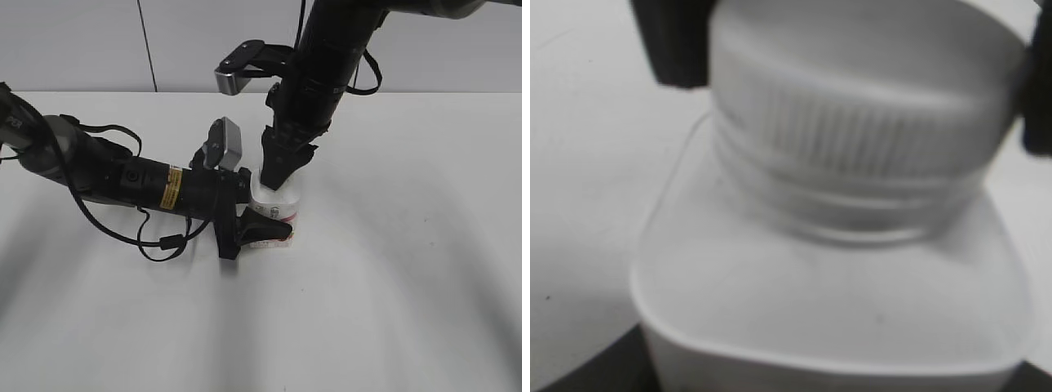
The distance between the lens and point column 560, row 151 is 211 mm.
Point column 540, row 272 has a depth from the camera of 160 mm.
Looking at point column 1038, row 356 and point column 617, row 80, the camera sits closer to point column 1038, row 356.
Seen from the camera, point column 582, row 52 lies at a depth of 285 mm.
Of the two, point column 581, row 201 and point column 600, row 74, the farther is point column 600, row 74.
